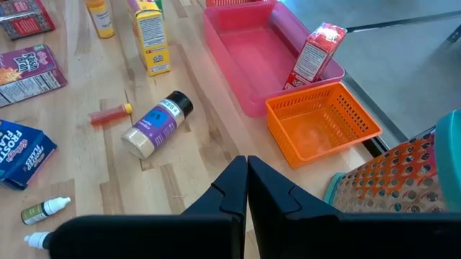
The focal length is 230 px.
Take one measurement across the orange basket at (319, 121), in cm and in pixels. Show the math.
True size ~ 15.2 cm
Edge pixels: (274, 137), (359, 103)
Apparent size = sqrt((359 - 274)**2 + (137 - 103)**2) = 92 px
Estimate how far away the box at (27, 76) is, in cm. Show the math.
True size ~ 8.1 cm
Edge pixels: (19, 50), (34, 96)
Apparent size = sqrt((34 - 19)**2 + (96 - 50)**2) = 48 px
Depth = focal length * true size / apparent size = 230 * 8.1 / 48 = 38.8 cm
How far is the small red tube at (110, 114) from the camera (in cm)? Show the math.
True size ~ 6.3 cm
Edge pixels: (91, 120), (131, 108)
Apparent size = sqrt((131 - 91)**2 + (120 - 108)**2) = 42 px
Depth = focal length * true size / apparent size = 230 * 6.3 / 42 = 34.5 cm
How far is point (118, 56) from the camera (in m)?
0.463
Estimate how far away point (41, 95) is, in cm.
39.0
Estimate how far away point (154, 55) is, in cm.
40.6
